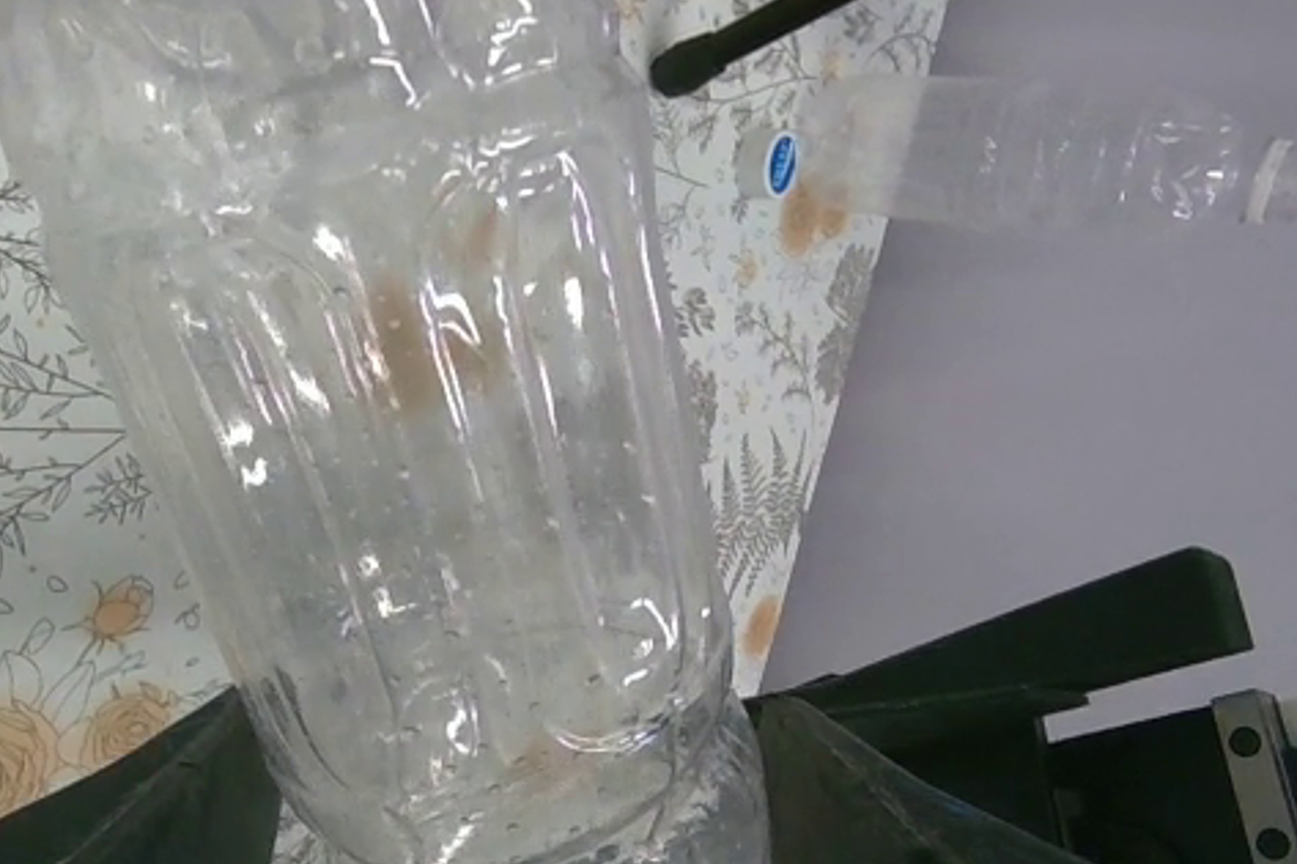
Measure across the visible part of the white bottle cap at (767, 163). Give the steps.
Physical span: about 2.9 cm
Opposite edges: (767, 127), (767, 196)
Apparent span = 196 - 127 = 69 px
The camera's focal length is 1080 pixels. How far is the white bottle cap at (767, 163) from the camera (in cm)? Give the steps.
Depth = focal length * physical span / apparent span = 1080 * 2.9 / 69 = 45.4 cm
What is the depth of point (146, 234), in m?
0.113
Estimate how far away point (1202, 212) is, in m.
0.426
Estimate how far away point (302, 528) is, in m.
0.126
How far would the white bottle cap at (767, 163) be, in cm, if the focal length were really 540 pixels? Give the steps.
Depth = focal length * physical span / apparent span = 540 * 2.9 / 69 = 22.7 cm
